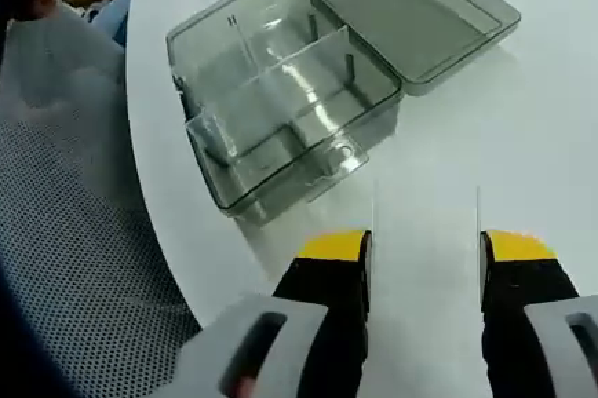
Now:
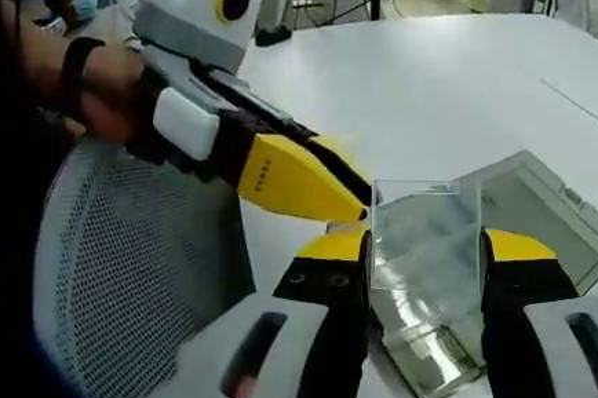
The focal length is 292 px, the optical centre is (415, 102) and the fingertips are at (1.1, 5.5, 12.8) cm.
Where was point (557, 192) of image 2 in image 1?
out of view
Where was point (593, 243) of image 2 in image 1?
[474, 20]
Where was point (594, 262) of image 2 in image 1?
[474, 38]
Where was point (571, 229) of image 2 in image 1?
[446, 8]
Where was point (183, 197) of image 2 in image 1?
[74, 96]
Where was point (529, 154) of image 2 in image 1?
out of view
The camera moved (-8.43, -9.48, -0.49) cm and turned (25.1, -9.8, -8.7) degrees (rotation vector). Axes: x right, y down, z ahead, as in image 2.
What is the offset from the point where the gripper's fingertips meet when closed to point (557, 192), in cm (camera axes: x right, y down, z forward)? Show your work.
Same point in image 1: out of view, so can't triangulate
Estimated depth ~ 27.7 cm
Right of the camera ~ 15.3 cm
Down from the camera ~ 9.7 cm
From the fingertips = (right, down, depth) - fingertips = (15.3, 9.7, 27.7) - (1.1, 5.5, 12.8) = (14.2, 4.2, 14.9) cm
If I closed now, would that point be between the fingertips? no
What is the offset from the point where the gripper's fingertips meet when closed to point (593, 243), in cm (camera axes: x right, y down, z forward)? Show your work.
Same point in image 1: (474, 20)
Lens distortion: too large to triangulate
Estimated depth ~ 21.9 cm
Right of the camera ~ 17.2 cm
Down from the camera ~ 13.6 cm
From the fingertips = (right, down, depth) - fingertips = (17.2, 13.6, 21.9) - (1.1, 5.5, 12.8) = (16.1, 8.1, 9.1) cm
If I closed now, would that point be between the fingertips? no
